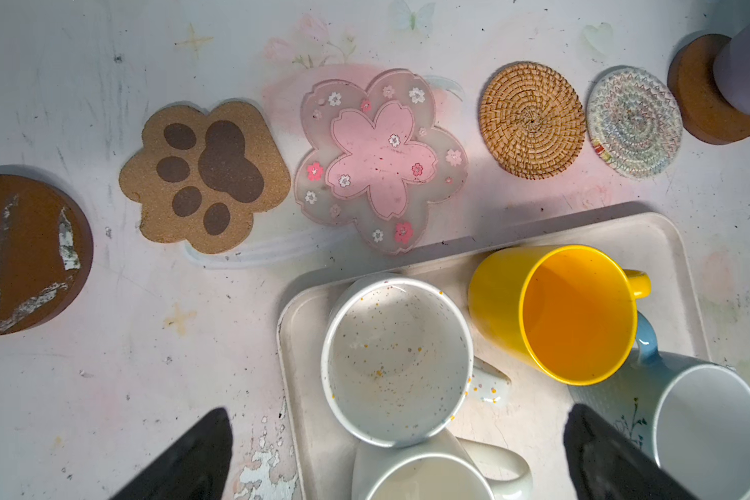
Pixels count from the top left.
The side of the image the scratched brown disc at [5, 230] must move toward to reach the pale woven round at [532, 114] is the right.
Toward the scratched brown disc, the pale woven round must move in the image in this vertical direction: down.
